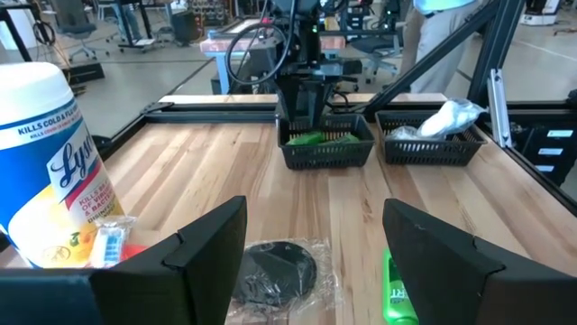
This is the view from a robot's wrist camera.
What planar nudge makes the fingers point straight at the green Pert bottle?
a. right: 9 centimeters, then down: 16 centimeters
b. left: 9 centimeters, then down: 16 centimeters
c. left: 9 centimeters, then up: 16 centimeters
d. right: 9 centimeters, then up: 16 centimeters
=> a.
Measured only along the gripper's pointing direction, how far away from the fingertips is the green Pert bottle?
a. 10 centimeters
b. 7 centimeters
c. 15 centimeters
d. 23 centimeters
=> a.
